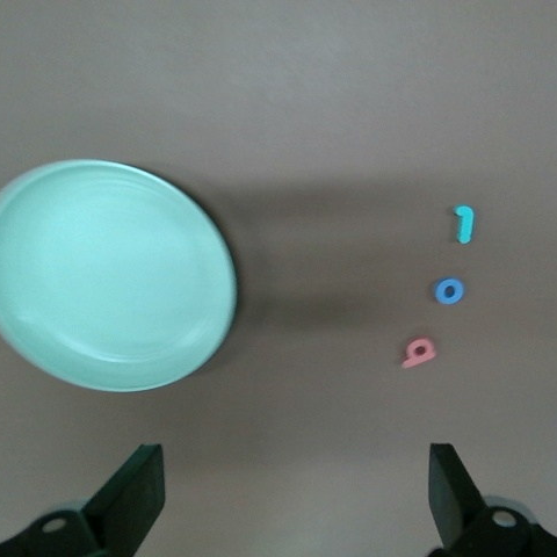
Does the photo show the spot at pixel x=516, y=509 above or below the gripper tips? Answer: Below
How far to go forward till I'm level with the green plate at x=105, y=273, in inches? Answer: 8.8 in
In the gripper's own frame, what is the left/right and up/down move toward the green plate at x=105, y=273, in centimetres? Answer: Left: 17.9 cm, up: 5.2 cm
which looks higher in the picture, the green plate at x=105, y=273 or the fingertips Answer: The green plate at x=105, y=273
